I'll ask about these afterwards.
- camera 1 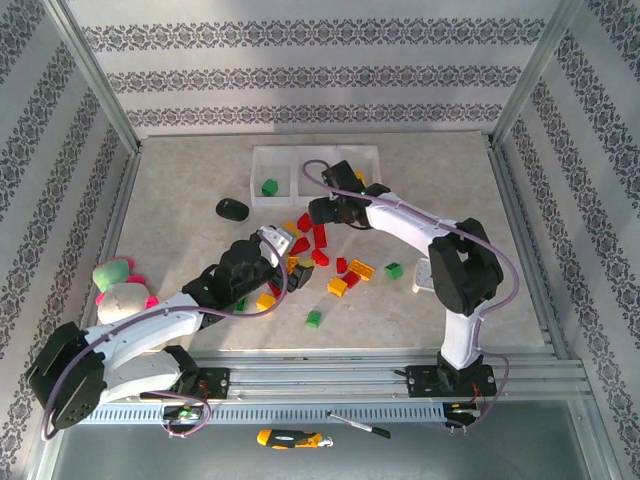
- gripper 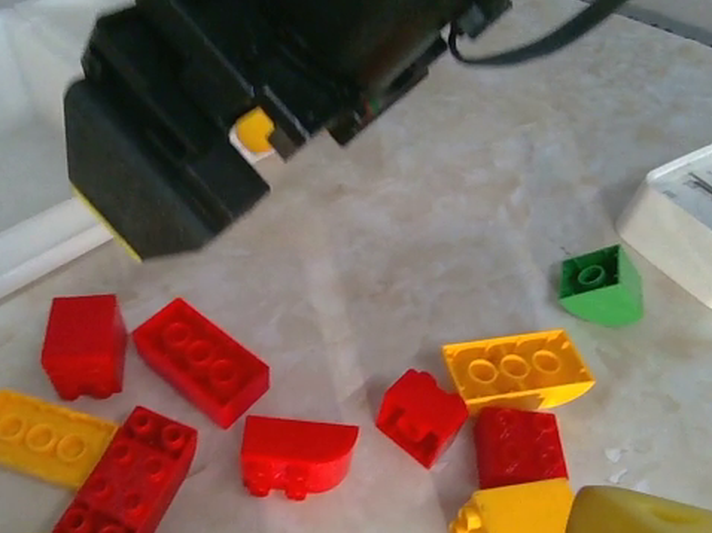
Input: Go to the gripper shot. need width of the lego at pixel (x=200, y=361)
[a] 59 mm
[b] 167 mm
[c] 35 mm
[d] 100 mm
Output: [c] 35 mm
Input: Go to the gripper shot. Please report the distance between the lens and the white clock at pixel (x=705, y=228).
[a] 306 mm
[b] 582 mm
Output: [a] 306 mm
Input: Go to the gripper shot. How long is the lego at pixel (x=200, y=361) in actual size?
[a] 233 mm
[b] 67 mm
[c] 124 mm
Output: [b] 67 mm
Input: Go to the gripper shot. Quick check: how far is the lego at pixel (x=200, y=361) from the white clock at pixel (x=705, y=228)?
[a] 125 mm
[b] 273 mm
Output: [b] 273 mm
